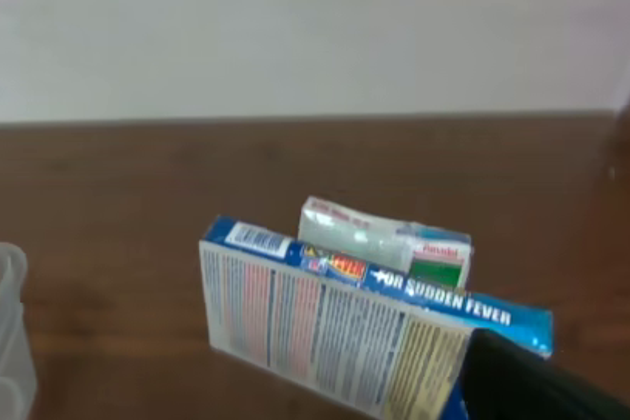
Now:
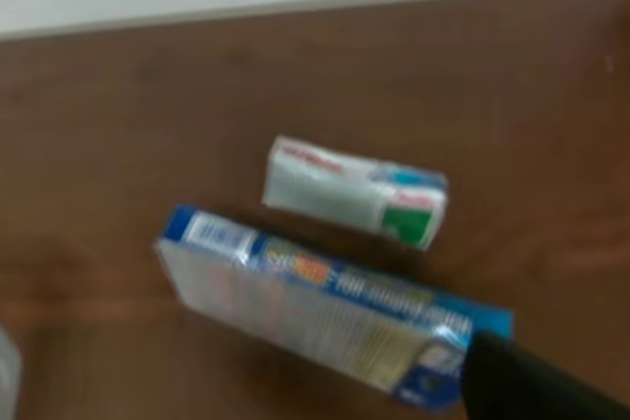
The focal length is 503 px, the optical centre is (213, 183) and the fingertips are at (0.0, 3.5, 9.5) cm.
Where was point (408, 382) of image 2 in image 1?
[449, 418]
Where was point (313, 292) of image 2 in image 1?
[350, 289]
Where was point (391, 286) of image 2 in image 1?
[428, 283]
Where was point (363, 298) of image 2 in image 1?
[402, 293]
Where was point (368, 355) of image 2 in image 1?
[406, 381]
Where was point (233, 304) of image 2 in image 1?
[265, 327]
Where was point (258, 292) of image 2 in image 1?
[293, 301]
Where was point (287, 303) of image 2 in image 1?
[322, 312]
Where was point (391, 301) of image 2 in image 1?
[431, 295]
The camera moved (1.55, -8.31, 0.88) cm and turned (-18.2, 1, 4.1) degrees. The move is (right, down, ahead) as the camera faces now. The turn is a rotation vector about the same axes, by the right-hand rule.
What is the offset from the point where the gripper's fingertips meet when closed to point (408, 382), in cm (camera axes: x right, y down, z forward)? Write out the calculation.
Same point in image 1: (449, 418)
Lens distortion: small
Corrected for the turn = (449, 418) rotated by (18.2, -1, -4.1) degrees = (429, 227)
Parallax in y = 227 − 382 = -155 px
Pixels from centre = 227 − 183 = 44 px
Depth = (focal length × move down − pixels from centre × move ahead) ÷ parallax = (503 × (-8.31) − 44 × 0.88) ÷ (-155) = (-4179.93 − 38.72) ÷ (-155) = -4218.65 ÷ (-155) = 27.2 cm
Right of the camera ≈ 10.7 cm
Down from the camera ≈ 10.9 cm
Offset = (right, down, depth) − fingertips = (10.7, 10.9, 27.2) − (0.0, 3.5, 9.5) = (10.7, 7.4, 17.7) cm
Between the fingers? no
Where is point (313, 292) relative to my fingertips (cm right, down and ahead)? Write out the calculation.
Same point in image 1: (350, 289)
Lens distortion: small
Corrected for the turn = (350, 289) rotated by (18.2, -1, -4.1) degrees = (340, 118)
Parallax in y = 118 − 292 = -174 px
Pixels from centre = 118 − 183 = -65 px
Depth = (focal length × move down − pixels from centre × move ahead) ÷ parallax = (503 × (-8.31) − (-65) × 0.88) ÷ (-174) = (-4179.93 − (-57.2)) ÷ (-174) = -4122.73 ÷ (-174) = 23.7 cm
Right of the camera = (x − centre x) × depth ÷ focal length = (313 − 213) × 23.7 ÷ 503 = 4.7 cm
Down from the camera = (y − centre y) × depth ÷ focal length = (292 − 183) × 23.7 ÷ 503 = 5.1 cm
Offset = (right, down, depth) − fingertips = (4.7, 5.1, 23.7) − (0.0, 3.5, 9.5) = (4.7, 1.6, 14.2) cm
Between the fingers? no
